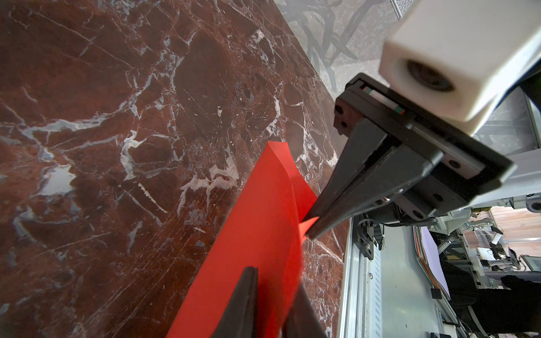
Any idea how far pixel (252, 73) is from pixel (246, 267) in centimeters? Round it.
30
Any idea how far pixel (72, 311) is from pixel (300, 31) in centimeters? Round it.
68
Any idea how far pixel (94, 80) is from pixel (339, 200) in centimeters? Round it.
21
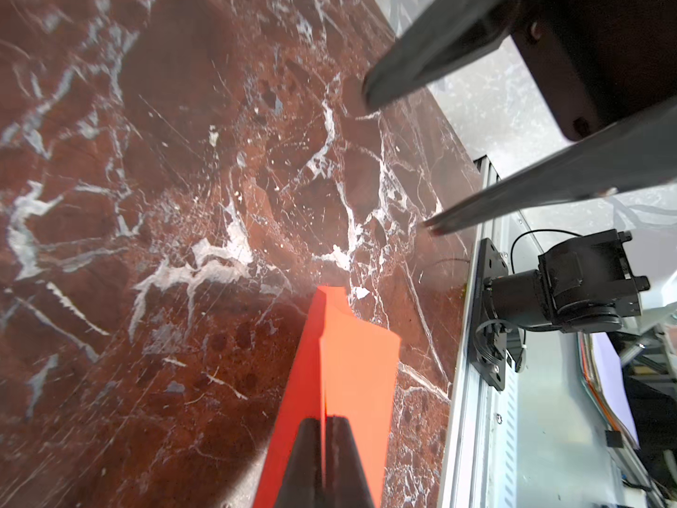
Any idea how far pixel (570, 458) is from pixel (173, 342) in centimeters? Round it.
59
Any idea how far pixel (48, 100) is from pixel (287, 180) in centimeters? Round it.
14
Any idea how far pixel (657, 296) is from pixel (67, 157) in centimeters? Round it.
46
